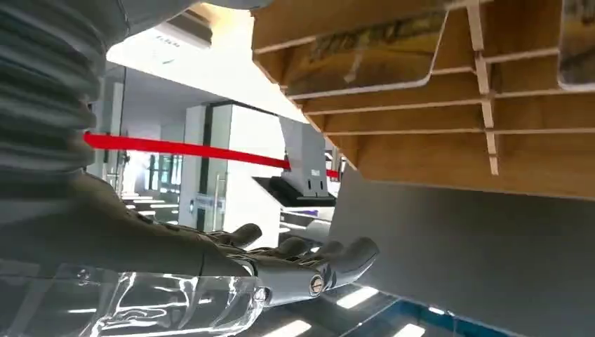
- what depth is the spot at pixel (543, 152) at
No need to be exact. Don't use digits.
- Eighteen centimetres
- Is the spot at pixel (537, 264) more in the foreground than the spot at pixel (257, 55)? Write 1 for yes and 0 for no.
- 0
- Tell me how far into the scene the spot at pixel (499, 37) sits, measured from the camera. No need to be exact. Don't use digits.
- Twelve centimetres
- How far is the spot at pixel (413, 204) away from the spot at pixel (543, 152)? No need to be exact. Don't use digits.
- Twelve centimetres
- Is the spot at pixel (360, 129) at less than 9.9 centimetres from the camera? Write 1 for yes and 0 for no.
- 0
- From the camera, how far is the spot at pixel (531, 173)? No need to be exact. Don't use digits.
- Eighteen centimetres
- What is the Euclidean distance between the spot at pixel (537, 264) and the spot at pixel (257, 55)? No need to be exact. Don't use digits.
- Twenty-five centimetres
- Is the spot at pixel (413, 204) more distant from the camera than 20 centimetres? Write 1 for yes and 0 for no.
- 1
